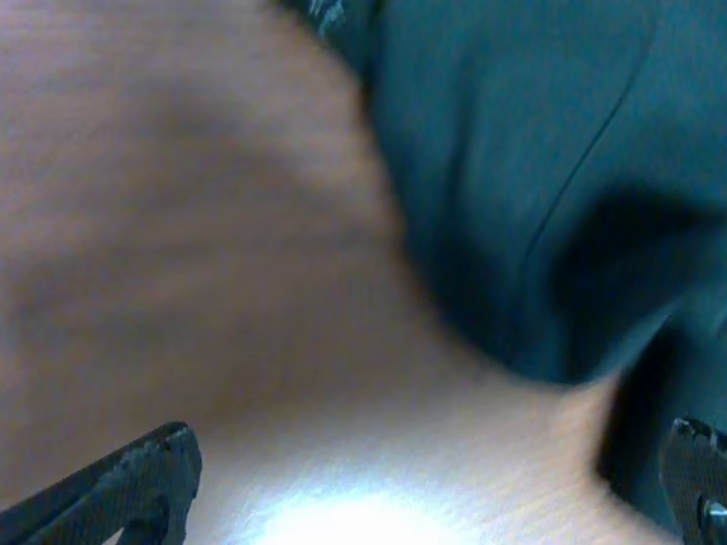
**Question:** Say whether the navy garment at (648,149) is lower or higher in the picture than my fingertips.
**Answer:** higher

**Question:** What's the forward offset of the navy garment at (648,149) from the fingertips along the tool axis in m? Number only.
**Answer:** 0.133

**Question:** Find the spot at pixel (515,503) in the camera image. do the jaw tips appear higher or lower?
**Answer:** higher

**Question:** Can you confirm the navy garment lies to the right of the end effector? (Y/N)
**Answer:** Y

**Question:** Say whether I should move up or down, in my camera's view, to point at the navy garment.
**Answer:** up

